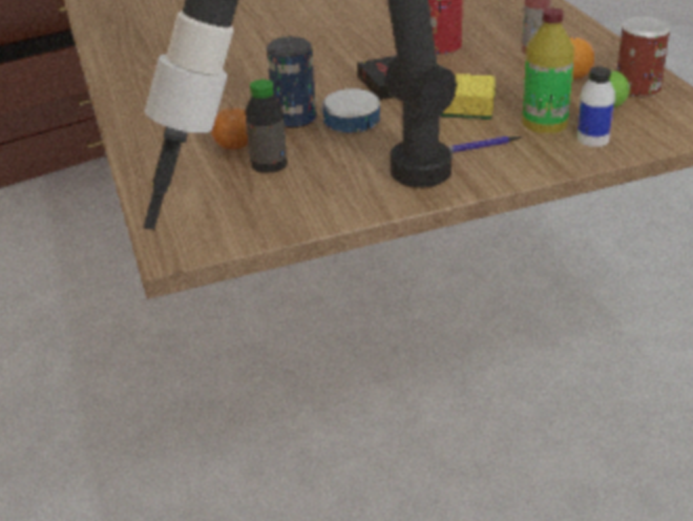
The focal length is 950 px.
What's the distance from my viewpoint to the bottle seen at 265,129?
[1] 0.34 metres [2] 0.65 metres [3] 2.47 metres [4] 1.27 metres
[4]
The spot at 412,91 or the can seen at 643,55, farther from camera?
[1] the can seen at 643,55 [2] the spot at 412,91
[1]
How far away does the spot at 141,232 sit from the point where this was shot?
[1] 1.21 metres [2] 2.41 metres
[1]
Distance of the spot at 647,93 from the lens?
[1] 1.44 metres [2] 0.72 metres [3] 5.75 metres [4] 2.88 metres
[1]
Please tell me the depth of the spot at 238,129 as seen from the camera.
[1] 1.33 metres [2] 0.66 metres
[1]
